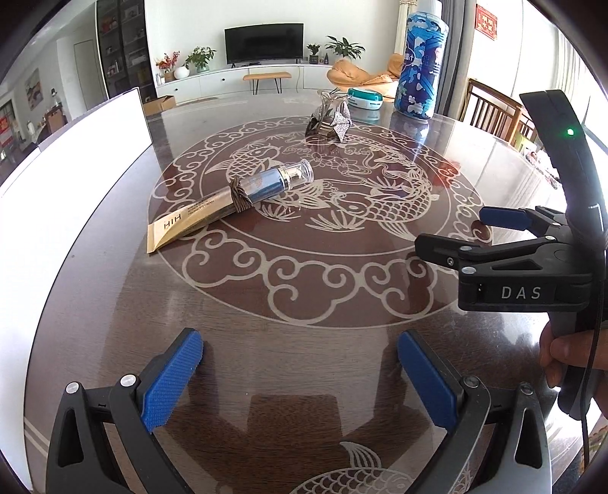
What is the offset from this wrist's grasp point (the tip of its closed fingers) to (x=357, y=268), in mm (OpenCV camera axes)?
(37, -32, 14)

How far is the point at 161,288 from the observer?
5.21 inches

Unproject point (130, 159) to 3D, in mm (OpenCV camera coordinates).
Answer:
(-231, -145, 238)

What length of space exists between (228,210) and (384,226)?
11.6 centimetres

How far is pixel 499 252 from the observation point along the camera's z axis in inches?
3.48

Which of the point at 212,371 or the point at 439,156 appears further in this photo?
the point at 439,156

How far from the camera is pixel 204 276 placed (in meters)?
0.139

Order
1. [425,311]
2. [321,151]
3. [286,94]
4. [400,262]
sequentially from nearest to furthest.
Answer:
[425,311], [400,262], [321,151], [286,94]

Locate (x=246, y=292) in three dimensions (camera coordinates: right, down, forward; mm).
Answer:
(-30, 16, 133)

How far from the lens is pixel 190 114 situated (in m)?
0.364

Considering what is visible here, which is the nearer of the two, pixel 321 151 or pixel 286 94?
pixel 321 151

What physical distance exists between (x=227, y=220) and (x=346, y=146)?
174 mm

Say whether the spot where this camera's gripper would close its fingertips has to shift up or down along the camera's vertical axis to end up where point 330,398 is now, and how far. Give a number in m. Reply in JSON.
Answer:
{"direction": "down", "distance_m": 0.030}

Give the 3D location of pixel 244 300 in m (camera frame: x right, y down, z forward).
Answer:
(-0.030, 0.021, 0.130)

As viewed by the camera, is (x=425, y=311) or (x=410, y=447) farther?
(x=425, y=311)

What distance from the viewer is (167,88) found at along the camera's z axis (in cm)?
191.3

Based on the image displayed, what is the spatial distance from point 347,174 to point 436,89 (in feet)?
1.171

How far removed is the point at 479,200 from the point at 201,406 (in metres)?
0.316

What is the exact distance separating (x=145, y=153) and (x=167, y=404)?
0.337 metres

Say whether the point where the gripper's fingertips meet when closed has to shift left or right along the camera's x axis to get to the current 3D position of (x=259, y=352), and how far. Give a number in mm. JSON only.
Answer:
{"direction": "left", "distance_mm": 19}

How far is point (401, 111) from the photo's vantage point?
14.56 inches

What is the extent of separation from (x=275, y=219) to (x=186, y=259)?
0.230 ft

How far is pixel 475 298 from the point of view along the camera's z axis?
84 mm

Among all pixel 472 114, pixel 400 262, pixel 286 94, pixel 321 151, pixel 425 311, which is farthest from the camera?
pixel 472 114

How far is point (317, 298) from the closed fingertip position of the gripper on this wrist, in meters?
0.019

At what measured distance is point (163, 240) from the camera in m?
0.150

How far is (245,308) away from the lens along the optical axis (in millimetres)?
127
